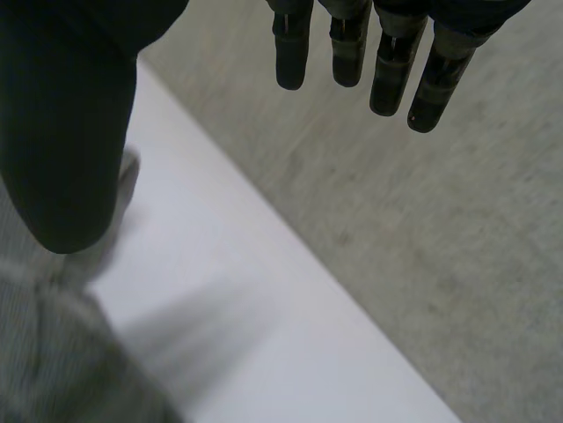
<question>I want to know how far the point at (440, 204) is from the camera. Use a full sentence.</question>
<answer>The point at (440, 204) is at a depth of 24 in.</answer>
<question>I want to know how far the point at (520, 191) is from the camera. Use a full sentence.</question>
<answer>The point at (520, 191) is at a depth of 22 in.</answer>
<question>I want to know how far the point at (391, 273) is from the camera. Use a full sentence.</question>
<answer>The point at (391, 273) is at a depth of 26 in.</answer>
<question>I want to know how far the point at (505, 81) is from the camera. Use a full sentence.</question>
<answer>The point at (505, 81) is at a depth of 22 in.</answer>
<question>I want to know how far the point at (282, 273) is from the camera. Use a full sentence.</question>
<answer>The point at (282, 273) is at a depth of 23 in.</answer>
